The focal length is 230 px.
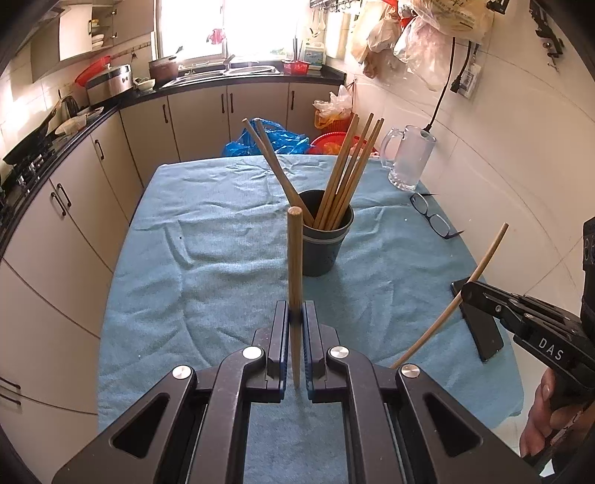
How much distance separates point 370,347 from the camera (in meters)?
0.275

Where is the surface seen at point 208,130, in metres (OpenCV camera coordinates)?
(-0.550, -0.737, 1.227)

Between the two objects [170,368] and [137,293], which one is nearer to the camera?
[170,368]

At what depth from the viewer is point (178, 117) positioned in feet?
3.601

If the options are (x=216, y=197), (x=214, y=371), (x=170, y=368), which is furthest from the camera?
(x=216, y=197)

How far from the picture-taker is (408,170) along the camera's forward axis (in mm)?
482

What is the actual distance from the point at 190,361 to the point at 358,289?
256 mm

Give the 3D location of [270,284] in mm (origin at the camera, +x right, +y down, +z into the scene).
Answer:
(-36, 52, 323)

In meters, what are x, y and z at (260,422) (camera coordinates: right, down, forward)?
(-0.041, 0.199, 0.205)

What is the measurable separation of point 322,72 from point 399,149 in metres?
1.289

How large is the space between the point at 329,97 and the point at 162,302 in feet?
4.672

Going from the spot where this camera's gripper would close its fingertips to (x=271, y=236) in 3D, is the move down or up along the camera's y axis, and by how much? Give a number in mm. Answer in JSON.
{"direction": "up", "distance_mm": 55}

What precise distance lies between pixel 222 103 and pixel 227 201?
1.070 metres

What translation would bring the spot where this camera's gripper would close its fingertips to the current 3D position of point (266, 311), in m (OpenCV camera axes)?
(-0.039, 0.050, 0.167)

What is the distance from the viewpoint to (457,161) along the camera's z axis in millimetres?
522

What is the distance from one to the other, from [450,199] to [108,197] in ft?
5.236

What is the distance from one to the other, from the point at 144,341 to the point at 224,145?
54.36 inches

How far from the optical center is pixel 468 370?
0.245 m

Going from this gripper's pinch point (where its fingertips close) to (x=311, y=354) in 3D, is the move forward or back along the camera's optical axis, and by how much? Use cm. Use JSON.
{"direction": "back", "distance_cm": 5.1}

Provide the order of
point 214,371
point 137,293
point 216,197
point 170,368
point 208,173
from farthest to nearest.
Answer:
point 208,173 → point 216,197 → point 137,293 → point 170,368 → point 214,371

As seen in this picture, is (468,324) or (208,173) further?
(208,173)

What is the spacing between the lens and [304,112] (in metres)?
1.264

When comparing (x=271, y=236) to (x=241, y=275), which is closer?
(x=241, y=275)

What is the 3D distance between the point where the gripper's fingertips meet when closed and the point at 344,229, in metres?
0.160

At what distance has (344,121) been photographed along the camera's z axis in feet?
3.653

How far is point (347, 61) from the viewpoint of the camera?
1005 mm

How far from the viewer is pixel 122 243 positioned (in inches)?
44.11
